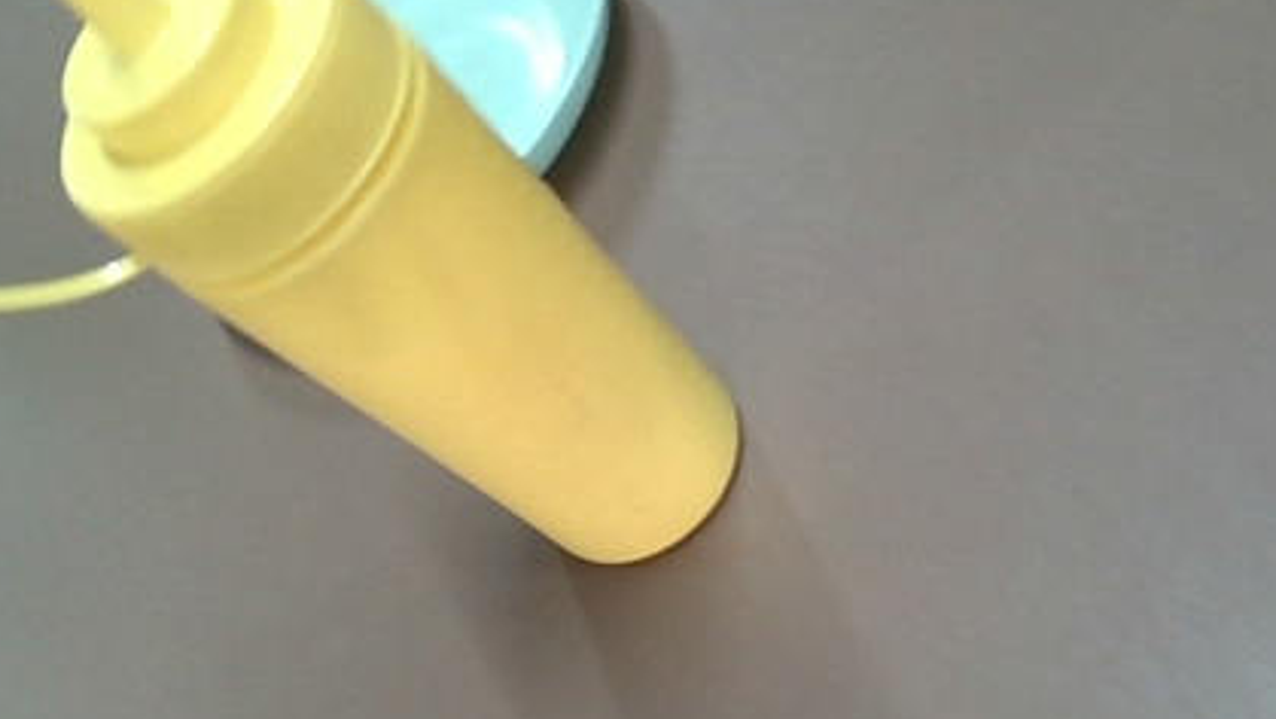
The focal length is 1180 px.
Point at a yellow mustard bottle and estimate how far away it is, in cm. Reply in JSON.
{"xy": [269, 141], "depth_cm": 18.2}
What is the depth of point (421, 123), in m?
0.20
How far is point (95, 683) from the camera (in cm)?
39.7
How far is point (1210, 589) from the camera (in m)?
0.25
